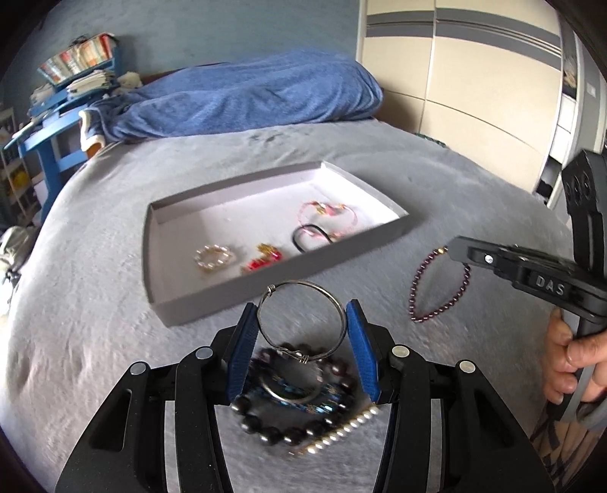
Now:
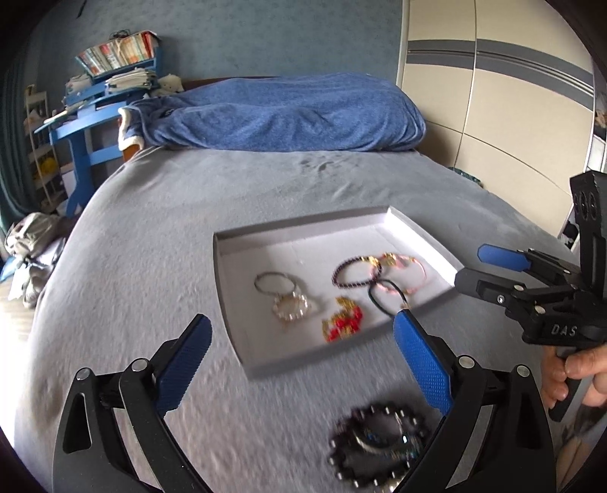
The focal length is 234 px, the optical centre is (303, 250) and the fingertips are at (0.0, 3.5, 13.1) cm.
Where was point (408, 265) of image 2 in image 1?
[340, 212]
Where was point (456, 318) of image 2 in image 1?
[389, 257]
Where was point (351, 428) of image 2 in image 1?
[257, 373]
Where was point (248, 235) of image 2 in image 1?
[183, 201]
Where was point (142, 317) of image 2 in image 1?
[91, 285]
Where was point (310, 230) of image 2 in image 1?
[242, 190]
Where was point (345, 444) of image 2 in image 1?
[251, 390]
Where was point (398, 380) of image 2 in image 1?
[317, 323]
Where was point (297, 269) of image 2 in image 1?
[224, 225]
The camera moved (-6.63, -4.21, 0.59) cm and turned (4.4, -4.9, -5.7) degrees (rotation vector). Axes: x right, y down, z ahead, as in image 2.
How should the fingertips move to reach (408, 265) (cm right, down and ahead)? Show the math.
Match in image 1: (340, 212)
Lens distortion: too large to triangulate
Depth by eye ≈ 31.0 cm
Right of the camera ≈ 15.0 cm
Down from the camera ≈ 2.0 cm
From the fingertips = (right, down, depth) - fingertips = (15.0, 2.0, 31.0) - (0.0, 3.5, 13.1) = (15.0, -1.5, 17.9) cm
Between the fingers? no
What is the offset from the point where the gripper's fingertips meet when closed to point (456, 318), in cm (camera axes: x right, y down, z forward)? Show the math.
Match in image 1: (389, 257)
Lens distortion: too large to triangulate
Depth by eye ≈ 23.6 cm
Right of the camera ≈ 18.9 cm
Down from the camera ≈ 8.3 cm
From the fingertips = (right, down, depth) - fingertips = (18.9, 8.3, 23.6) - (0.0, 3.5, 13.1) = (18.9, 4.8, 10.5) cm
Between the fingers? no
